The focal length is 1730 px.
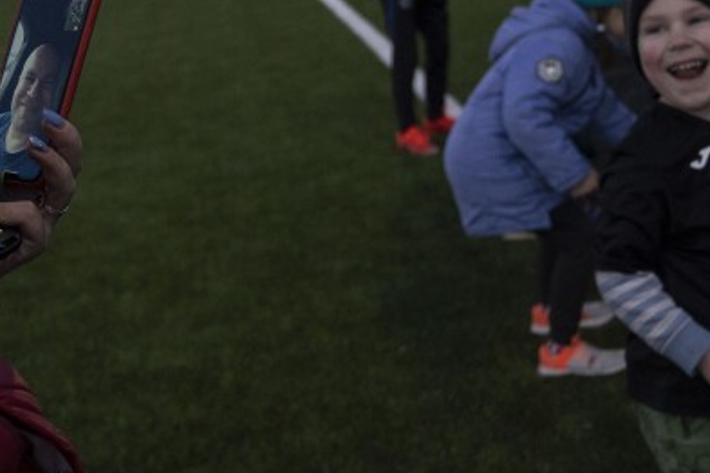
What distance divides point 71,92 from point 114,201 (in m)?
7.64

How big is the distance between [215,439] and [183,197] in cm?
392

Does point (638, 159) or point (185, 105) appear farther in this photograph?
point (185, 105)

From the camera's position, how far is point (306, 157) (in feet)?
31.9

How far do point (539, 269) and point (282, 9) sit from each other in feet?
35.3

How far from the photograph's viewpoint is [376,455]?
524 centimetres

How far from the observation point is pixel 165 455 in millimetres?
5454

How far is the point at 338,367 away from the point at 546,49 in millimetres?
1354

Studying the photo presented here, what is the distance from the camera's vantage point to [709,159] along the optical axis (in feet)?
11.2

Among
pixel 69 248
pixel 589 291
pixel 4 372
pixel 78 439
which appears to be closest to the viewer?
pixel 4 372

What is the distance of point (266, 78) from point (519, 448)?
25.9 ft

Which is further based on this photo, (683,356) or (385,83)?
(385,83)

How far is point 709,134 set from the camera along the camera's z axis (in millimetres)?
3431

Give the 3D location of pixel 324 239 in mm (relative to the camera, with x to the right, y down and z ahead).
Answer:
(-142, 13, 7951)

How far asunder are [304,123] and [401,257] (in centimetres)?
349

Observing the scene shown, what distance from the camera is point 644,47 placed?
353 centimetres

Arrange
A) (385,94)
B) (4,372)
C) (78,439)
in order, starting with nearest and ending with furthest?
1. (4,372)
2. (78,439)
3. (385,94)

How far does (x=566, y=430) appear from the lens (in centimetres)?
529

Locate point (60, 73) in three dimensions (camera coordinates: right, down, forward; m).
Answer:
(-0.34, -0.19, 1.96)

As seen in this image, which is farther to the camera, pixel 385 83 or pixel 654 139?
pixel 385 83

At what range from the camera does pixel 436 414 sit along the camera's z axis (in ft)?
18.1

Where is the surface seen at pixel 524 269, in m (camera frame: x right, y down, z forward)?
(0.68, 0.14, 7.07)

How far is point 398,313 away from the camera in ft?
21.8
